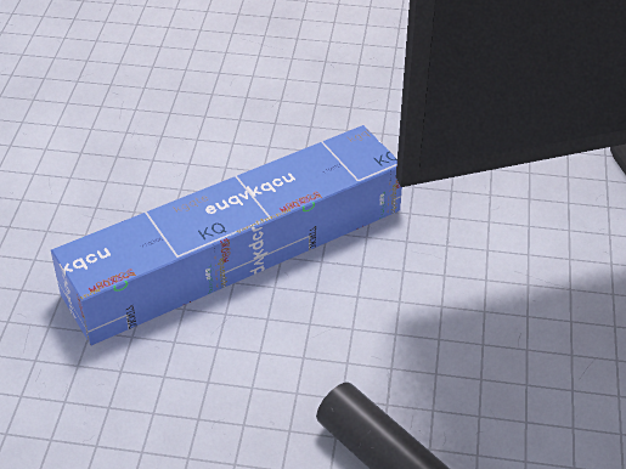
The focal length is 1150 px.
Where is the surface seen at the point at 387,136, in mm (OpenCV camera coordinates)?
(47, -62, 728)

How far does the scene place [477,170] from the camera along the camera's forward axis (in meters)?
0.590

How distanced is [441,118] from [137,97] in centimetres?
26.9

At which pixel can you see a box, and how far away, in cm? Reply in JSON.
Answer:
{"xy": [225, 232], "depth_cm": 61.5}

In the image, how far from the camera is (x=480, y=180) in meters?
0.700

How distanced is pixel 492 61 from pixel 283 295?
0.180m

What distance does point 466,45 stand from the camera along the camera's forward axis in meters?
0.528

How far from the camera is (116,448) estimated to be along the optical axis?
56.4 cm

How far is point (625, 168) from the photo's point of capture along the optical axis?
2.296 feet

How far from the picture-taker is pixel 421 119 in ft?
1.817

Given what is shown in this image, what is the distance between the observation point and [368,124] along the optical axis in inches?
28.99

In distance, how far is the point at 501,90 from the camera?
554 millimetres

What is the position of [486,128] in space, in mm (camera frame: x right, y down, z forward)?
(86, -53, 570)
